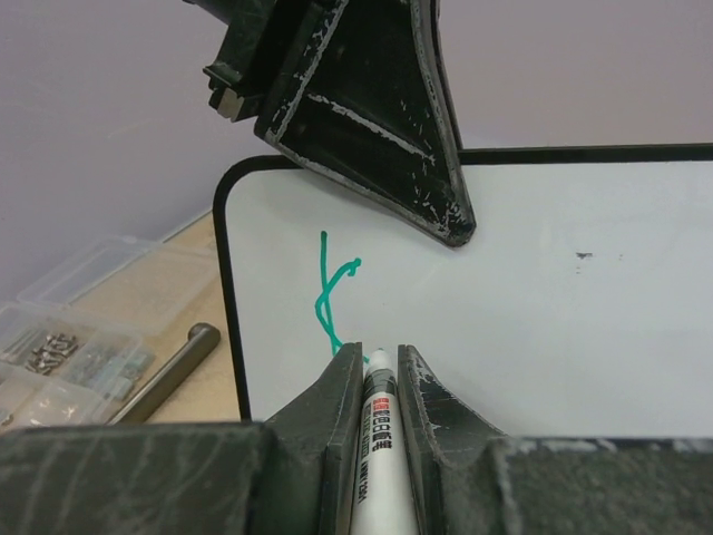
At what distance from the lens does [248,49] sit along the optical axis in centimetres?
14.9

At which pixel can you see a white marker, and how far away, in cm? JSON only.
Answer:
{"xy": [375, 447], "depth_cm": 9.2}

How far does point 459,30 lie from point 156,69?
0.375 m

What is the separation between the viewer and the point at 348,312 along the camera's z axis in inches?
8.09

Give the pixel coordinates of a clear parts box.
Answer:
(30,357)

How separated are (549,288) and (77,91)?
1.894ft

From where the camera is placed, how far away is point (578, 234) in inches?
6.87

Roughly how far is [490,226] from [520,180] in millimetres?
21

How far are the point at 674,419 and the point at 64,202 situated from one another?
2.132ft

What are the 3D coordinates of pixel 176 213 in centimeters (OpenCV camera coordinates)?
(-25.5, -7.7, 70.7)

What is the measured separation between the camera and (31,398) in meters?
0.463

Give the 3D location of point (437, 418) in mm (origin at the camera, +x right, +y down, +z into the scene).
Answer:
(15, 27, 87)

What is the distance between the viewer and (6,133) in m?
0.532

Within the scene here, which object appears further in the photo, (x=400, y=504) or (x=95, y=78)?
(x=95, y=78)

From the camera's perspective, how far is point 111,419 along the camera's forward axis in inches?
16.92

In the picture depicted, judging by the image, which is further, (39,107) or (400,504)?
(39,107)

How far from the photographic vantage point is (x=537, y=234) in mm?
179

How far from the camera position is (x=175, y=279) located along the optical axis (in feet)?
1.897

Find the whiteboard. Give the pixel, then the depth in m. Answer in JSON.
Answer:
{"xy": [633, 336], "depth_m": 0.175}

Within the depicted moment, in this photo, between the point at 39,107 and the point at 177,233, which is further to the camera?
the point at 177,233
